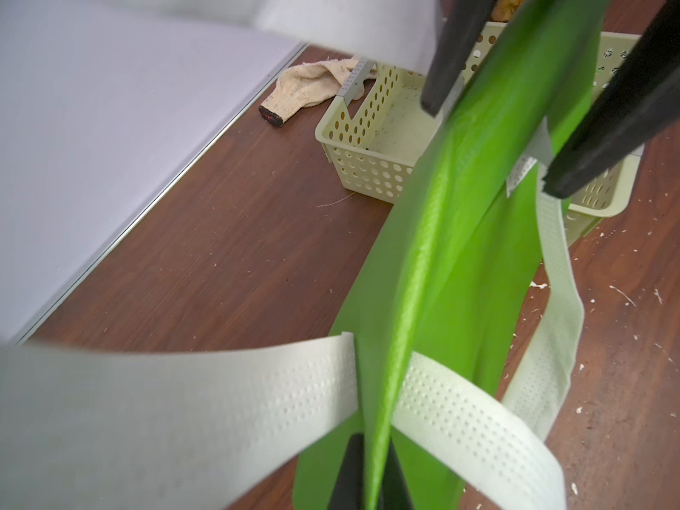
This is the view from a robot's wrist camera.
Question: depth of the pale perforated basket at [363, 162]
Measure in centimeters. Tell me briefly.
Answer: The camera sees the pale perforated basket at [363, 162] at a depth of 32 centimeters.

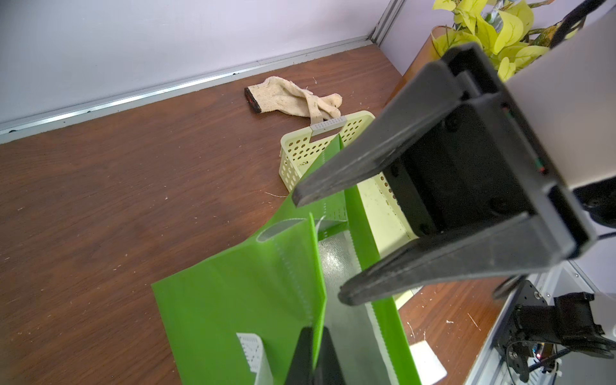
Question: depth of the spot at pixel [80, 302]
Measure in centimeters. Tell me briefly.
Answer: The camera sees the spot at pixel [80, 302] at a depth of 27 centimeters.

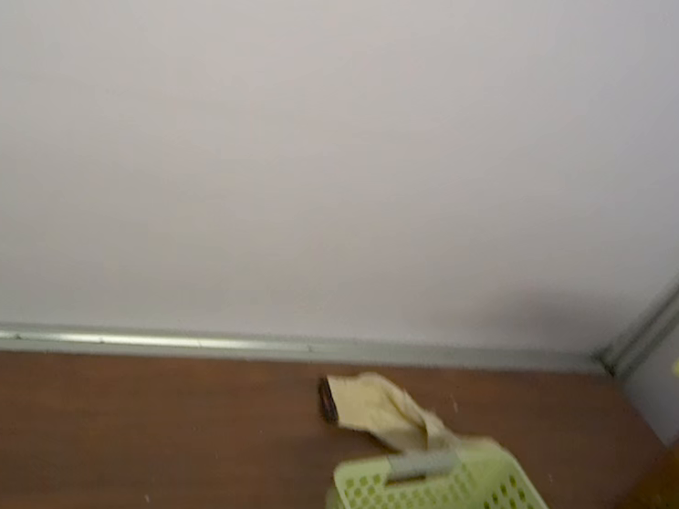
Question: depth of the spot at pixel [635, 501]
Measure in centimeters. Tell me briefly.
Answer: The camera sees the spot at pixel [635, 501] at a depth of 78 centimeters.

